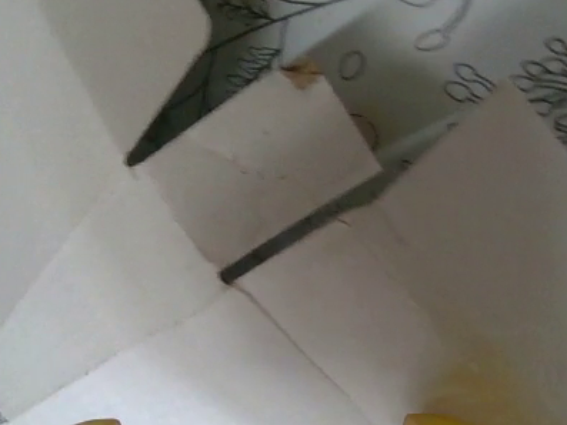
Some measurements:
How far off is the spot at pixel (420, 375) from whoever took this picture? Use a full sentence.
From the lens, the spot at pixel (420, 375) is about 94 millimetres away.
is the spot at pixel (197, 116) behind the spot at pixel (387, 270) depth-wise
Yes
Please tell me the depth of the spot at pixel (449, 297) as seen from the camera. Use a full sentence.
The depth of the spot at pixel (449, 297) is 89 millimetres.
What distance is the spot at pixel (494, 100) from the camera at? Use a full sentence.
The photo places the spot at pixel (494, 100) at a depth of 86 millimetres.
Find the distance between the spot at pixel (543, 257) and the camera. Use a full sentence.
The camera sees the spot at pixel (543, 257) at a depth of 87 millimetres.
